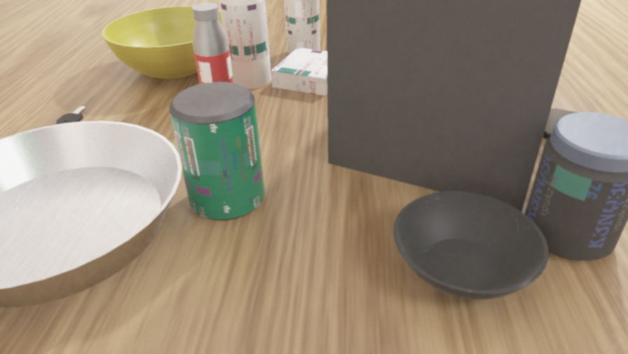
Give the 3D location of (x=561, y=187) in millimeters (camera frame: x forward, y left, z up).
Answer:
(379, -190, -8)

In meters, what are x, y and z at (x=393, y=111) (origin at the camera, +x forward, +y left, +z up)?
(0.465, -0.075, 0.062)

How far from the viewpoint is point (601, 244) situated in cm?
39.1

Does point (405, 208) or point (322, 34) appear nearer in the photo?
point (405, 208)

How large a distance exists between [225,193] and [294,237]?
7.3 centimetres

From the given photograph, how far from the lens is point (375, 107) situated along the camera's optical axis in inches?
18.56

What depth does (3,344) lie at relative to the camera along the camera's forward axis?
1.168 ft

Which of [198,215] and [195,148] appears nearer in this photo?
[195,148]

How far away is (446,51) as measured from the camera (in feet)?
1.35

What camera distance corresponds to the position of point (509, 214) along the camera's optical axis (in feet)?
1.36

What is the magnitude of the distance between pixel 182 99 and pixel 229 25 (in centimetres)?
25.8

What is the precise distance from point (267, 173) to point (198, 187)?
0.328 ft

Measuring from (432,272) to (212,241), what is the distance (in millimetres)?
191

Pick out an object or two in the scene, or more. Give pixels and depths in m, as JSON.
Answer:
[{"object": "bottle", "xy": [210, 46], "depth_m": 0.585}, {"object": "jar", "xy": [582, 186], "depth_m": 0.366}, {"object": "bowl", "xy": [155, 34], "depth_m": 0.794}]

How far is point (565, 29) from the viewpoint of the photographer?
1.191ft

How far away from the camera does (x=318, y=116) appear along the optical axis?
624mm

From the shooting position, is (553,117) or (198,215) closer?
(198,215)

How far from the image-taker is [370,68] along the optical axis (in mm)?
452
